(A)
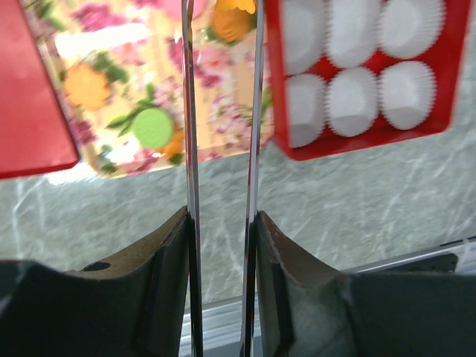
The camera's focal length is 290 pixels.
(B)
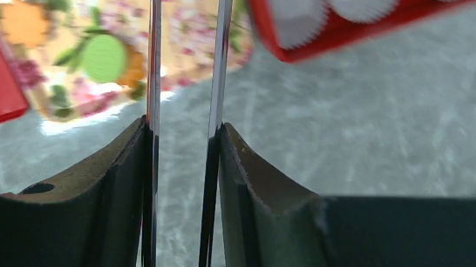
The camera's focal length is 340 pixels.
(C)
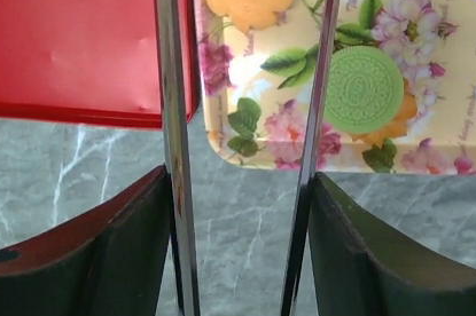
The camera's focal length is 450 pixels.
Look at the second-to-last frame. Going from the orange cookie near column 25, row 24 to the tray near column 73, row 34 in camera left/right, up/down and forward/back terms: 3.6 cm to the right, 0.7 cm down and 1.9 cm forward.
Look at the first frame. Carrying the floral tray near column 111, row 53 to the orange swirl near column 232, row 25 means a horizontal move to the right in the frame.
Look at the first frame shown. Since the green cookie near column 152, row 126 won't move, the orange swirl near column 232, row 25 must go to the left in the image to meet it.
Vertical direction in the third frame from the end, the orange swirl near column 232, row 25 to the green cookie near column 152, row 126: down.
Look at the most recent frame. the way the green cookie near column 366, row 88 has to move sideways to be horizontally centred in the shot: left.
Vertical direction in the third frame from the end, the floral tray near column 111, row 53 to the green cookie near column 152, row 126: down.
